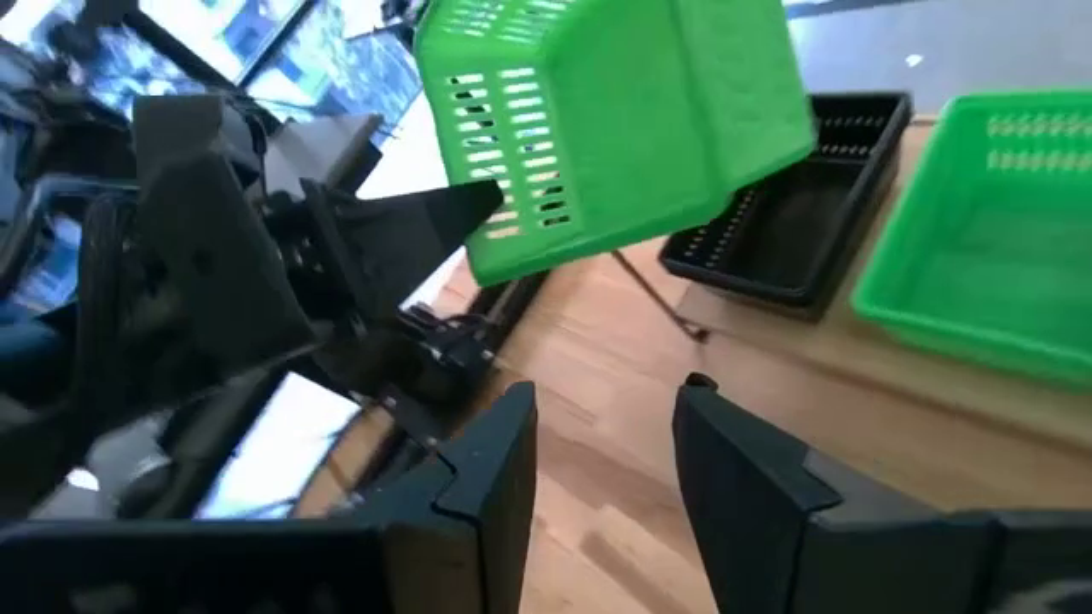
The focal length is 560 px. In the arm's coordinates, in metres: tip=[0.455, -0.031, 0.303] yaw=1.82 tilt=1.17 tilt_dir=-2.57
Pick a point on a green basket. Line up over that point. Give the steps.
Green basket: at (976, 282)
Going straight down, the gripper lands: below the image
Error right in the image ≈ 0.104 m
Error up in the image ≈ 0.166 m
Image right, in the arm's axes = (cos(yaw), sin(yaw)) = (cos(1.82), sin(1.82)) = (-0.247, 0.969)
Image up, in the arm's axes = (-sin(yaw), cos(yaw)) = (-0.969, -0.247)
Move = error right × image right + error up × image up = 0.104 × (-0.247, 0.969) + 0.166 × (-0.969, -0.247) = (-0.187, 0.060) m
Goal = tip + move = (0.455, -0.031) + (-0.187, 0.060) = (0.268, 0.029) m
Distance to move = √((-0.187)² + 0.060²) = 0.196 m
Already lined up (within 0.02 m)? 0.196 ≥ 0.02, so no
